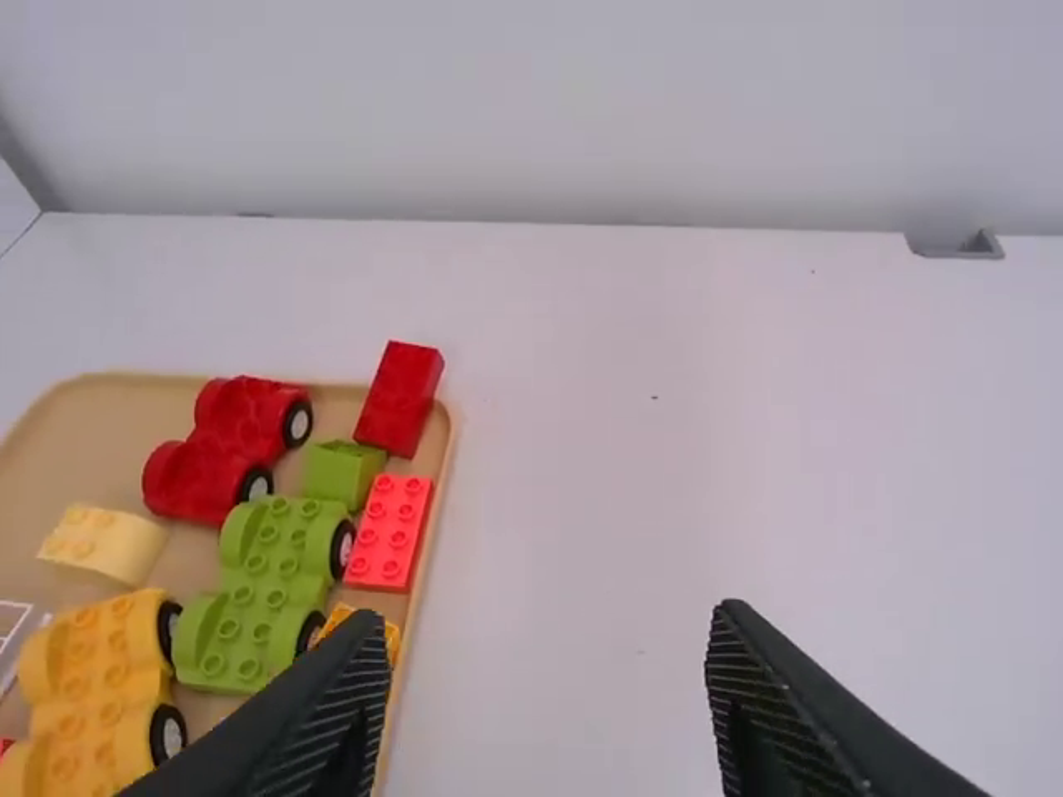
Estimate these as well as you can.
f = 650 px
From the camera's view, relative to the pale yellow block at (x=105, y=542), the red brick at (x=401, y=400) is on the right.
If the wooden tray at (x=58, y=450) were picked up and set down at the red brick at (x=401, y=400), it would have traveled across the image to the right.
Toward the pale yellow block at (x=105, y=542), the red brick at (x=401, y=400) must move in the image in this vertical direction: down.
